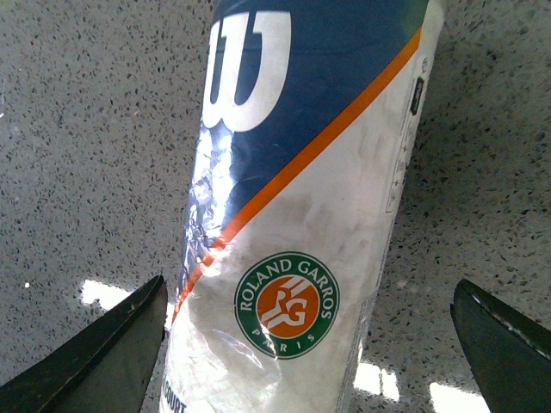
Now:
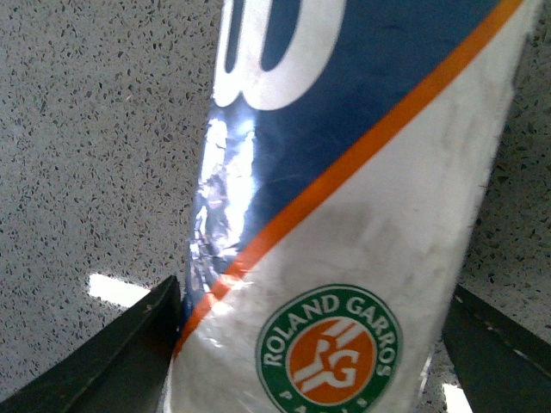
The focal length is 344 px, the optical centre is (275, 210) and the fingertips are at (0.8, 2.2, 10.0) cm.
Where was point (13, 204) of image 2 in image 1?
[31, 205]
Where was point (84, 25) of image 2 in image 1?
[98, 51]
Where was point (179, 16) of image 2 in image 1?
[180, 45]
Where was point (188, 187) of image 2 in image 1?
[187, 188]
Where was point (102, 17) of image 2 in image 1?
[114, 45]
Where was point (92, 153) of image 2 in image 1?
[103, 160]
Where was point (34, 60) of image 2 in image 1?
[52, 80]
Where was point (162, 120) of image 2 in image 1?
[165, 132]
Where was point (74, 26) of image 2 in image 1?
[88, 51]
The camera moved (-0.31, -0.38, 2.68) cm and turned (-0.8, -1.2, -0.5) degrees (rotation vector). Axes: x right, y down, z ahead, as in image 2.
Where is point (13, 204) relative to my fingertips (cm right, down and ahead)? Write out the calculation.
In image 1: (31, 205)
Lens distortion: small
Without the rotation = (31, 205) rotated by (0.8, 1.2, 0.5) degrees = (42, 198)
Disparity in x = 42 − 13 = 29 px
Pixels from centre = 42 − 275 = -233 px
Depth = (focal length × move right − pixels from centre × move ahead) ÷ disparity = (344 × (-0.31) − (-233) × 2.68) ÷ 29 = (-106.64 − (-624.44)) ÷ 29 = 517.8 ÷ 29 = 17.9 cm
Right of the camera ≈ -13.9 cm
Down from the camera ≈ -0.3 cm
Offset = (right, down, depth) − fingertips = (-13.9, -0.3, 17.9) − (0.8, 2.2, 10.0) = (-14.7, -2.5, 7.9) cm
Between the fingers? no
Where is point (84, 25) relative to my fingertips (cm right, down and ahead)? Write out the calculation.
In image 1: (98, 51)
Lens distortion: small
Without the rotation = (98, 51) rotated by (0.8, 1.2, 0.5) degrees = (107, 45)
Disparity in x = 107 − 84 = 23 px
Pixels from centre = 107 − 275 = -168 px
Depth = (focal length × move right − pixels from centre × move ahead) ÷ disparity = (344 × (-0.31) − (-168) × 2.68) ÷ 23 = (-106.64 − (-450.24)) ÷ 23 = 343.6 ÷ 23 = 14.9 cm
Right of the camera ≈ -8.4 cm
Down from the camera ≈ -8.1 cm
Offset = (right, down, depth) − fingertips = (-8.4, -8.1, 14.9) − (0.8, 2.2, 10.0) = (-9.2, -10.3, 4.9) cm
Between the fingers? no
